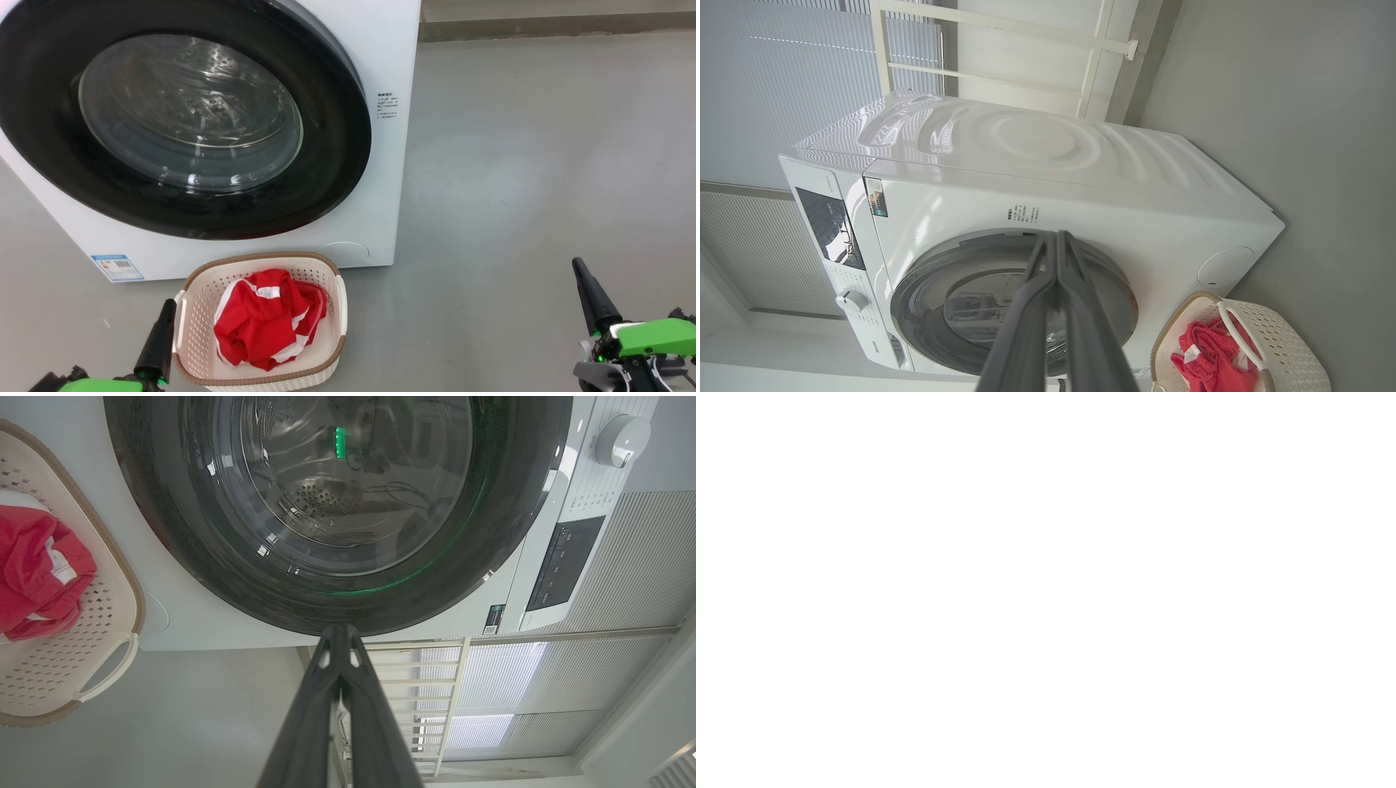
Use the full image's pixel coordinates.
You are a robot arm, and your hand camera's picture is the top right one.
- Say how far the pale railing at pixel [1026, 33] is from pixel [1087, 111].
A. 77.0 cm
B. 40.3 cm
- B. 40.3 cm
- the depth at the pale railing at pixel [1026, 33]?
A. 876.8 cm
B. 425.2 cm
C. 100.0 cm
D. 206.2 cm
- C. 100.0 cm
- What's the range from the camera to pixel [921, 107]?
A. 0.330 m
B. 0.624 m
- B. 0.624 m
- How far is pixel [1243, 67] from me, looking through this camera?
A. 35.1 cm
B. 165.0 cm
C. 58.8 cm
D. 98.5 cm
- C. 58.8 cm
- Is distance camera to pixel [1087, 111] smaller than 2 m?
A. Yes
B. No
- A. Yes
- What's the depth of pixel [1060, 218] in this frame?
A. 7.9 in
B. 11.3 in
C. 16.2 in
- C. 16.2 in
